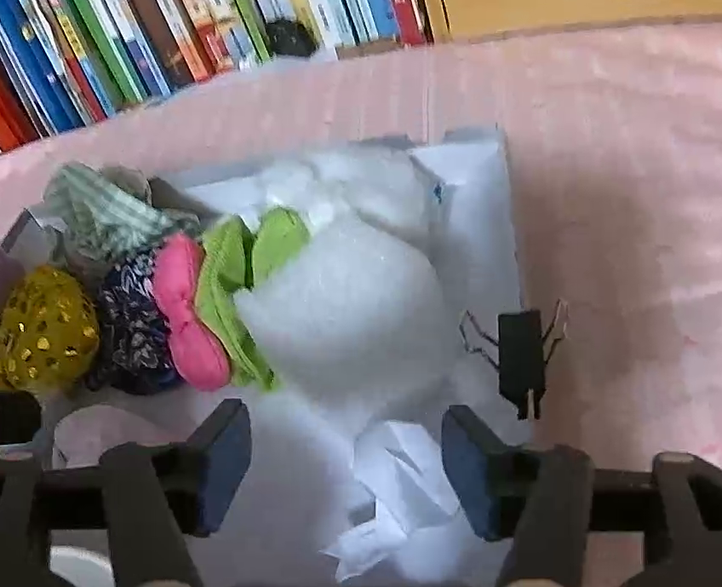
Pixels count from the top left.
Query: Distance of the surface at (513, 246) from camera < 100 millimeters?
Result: no
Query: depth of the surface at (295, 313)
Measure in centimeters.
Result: approximately 21.3 centimeters
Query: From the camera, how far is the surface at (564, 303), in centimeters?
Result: approximately 25.3 centimeters
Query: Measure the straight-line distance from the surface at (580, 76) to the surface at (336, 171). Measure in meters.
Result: approximately 0.182 meters
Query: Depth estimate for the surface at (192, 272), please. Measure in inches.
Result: approximately 9.6 inches
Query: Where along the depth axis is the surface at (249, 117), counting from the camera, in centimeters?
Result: approximately 42.5 centimeters
